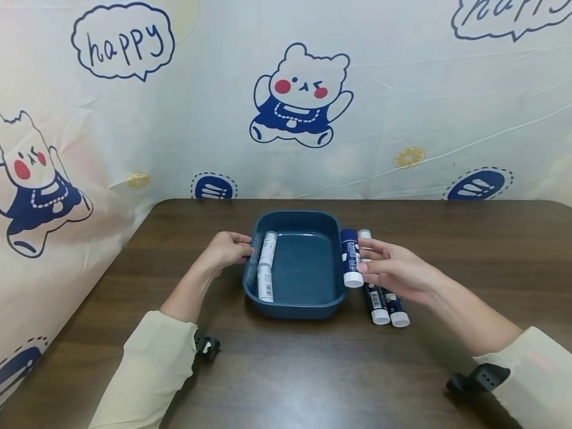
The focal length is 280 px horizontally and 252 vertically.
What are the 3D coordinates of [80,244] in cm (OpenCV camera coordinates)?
(-35.4, 5.8, 46.4)

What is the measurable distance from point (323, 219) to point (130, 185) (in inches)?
17.24

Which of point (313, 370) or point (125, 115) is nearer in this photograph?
point (313, 370)

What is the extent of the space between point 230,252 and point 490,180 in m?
0.631

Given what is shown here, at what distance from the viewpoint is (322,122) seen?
0.572m

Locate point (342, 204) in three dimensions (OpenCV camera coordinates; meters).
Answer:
(0.147, -0.029, 0.742)

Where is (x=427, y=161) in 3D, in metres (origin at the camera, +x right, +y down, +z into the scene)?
(0.311, -0.130, 0.634)

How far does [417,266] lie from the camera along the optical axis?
0.363m

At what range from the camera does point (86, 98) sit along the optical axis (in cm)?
48.4

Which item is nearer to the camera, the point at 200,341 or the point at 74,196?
the point at 200,341

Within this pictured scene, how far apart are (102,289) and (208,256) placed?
0.272 meters

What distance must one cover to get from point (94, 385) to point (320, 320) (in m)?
0.322

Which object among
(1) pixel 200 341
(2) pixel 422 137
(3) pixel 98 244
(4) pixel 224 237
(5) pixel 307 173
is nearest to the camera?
(1) pixel 200 341

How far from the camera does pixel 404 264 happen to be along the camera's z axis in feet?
1.202

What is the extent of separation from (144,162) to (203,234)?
0.219 meters

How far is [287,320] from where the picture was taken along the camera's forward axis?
451 millimetres

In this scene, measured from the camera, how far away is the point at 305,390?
0.364m

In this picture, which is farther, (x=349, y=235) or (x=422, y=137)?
(x=422, y=137)

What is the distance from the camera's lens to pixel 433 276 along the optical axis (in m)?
0.353

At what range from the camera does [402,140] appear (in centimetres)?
59.6

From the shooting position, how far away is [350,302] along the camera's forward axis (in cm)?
47.6

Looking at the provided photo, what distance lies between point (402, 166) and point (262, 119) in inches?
13.12

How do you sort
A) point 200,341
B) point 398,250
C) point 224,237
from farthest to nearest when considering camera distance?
point 224,237 > point 398,250 > point 200,341
